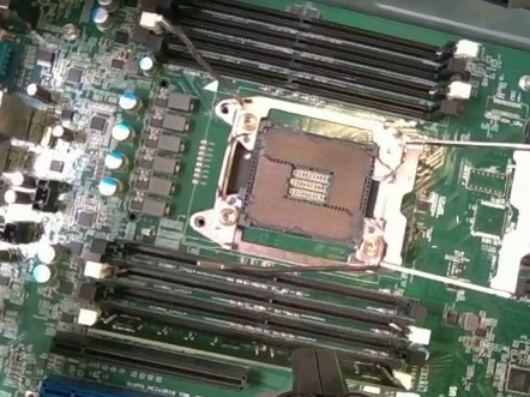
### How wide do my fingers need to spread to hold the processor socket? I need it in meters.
0.06 meters

